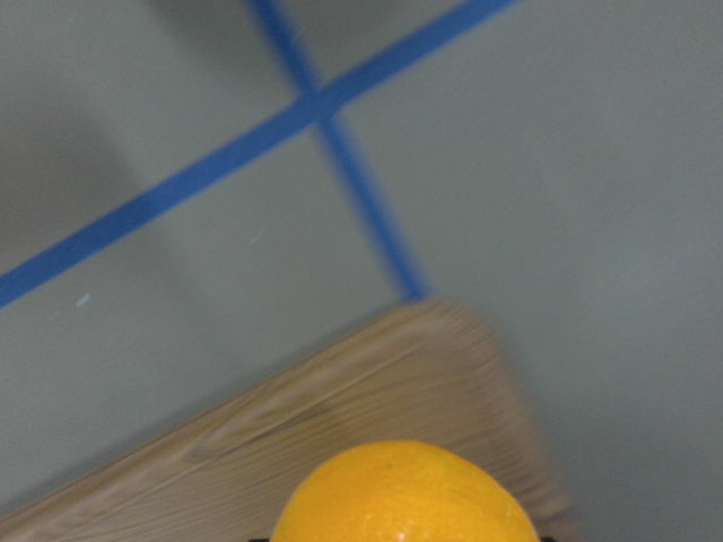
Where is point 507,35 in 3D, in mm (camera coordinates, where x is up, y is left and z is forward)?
(95, -58, 209)

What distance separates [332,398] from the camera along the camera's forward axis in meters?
0.21

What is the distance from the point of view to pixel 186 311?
21.8cm

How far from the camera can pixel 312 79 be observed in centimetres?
21.0

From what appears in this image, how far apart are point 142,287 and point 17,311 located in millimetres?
51

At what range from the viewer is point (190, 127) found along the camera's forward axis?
0.21 meters

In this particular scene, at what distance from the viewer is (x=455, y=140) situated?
0.21 meters

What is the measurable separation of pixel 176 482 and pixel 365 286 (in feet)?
0.36

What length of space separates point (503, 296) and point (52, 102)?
197 mm

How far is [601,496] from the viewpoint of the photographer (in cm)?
22.4

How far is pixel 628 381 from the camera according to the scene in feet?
0.73

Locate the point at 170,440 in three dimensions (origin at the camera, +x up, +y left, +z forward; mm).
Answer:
(-69, 79, 215)

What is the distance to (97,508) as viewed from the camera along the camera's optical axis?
8.38 inches

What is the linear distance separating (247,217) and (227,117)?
0.04m

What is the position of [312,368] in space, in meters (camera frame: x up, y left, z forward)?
(-0.039, 0.020, 0.213)

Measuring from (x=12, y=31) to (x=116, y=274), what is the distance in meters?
0.10

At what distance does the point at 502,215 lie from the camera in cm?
21.5
